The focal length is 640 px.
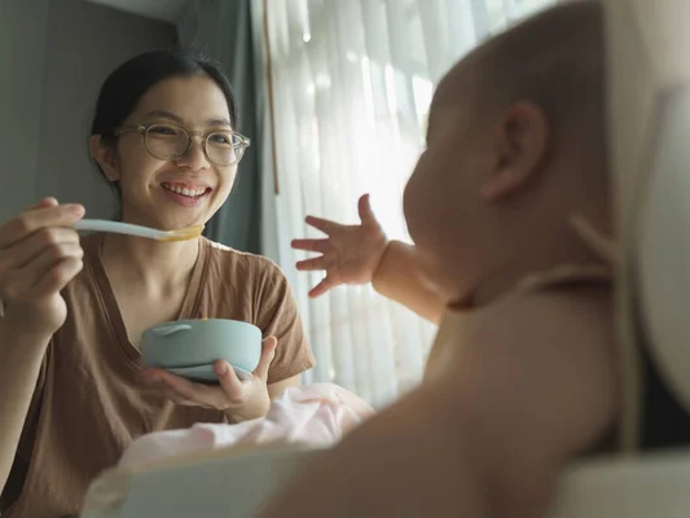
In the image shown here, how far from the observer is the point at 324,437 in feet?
1.91

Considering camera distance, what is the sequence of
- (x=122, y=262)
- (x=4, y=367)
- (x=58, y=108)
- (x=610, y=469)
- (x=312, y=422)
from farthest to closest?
(x=58, y=108), (x=122, y=262), (x=4, y=367), (x=312, y=422), (x=610, y=469)

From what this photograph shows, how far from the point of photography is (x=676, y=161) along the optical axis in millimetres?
309

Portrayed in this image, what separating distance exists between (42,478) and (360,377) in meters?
0.87

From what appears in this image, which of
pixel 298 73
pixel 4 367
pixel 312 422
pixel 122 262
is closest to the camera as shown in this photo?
pixel 312 422

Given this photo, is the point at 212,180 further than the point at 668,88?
Yes

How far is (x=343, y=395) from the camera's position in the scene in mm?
719

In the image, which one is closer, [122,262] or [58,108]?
[122,262]

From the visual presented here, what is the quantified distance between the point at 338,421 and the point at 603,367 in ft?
1.17

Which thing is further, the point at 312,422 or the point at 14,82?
the point at 14,82

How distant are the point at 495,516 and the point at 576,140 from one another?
0.74 feet

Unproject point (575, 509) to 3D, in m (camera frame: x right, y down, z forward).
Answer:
(0.11, 0.11, 0.29)

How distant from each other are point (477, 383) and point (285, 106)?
6.55ft

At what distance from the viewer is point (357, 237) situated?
838 mm

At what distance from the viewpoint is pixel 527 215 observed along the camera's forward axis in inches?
15.9

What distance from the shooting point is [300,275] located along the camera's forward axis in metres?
2.03

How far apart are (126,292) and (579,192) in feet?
3.02

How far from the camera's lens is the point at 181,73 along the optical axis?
3.95 ft

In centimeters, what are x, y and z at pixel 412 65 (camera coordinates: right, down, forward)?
(16, -47, 155)

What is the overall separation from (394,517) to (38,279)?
581mm

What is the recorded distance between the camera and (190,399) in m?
0.85

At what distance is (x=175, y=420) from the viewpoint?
1.00m

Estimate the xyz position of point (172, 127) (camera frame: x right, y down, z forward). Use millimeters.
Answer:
(-312, -238, 1163)
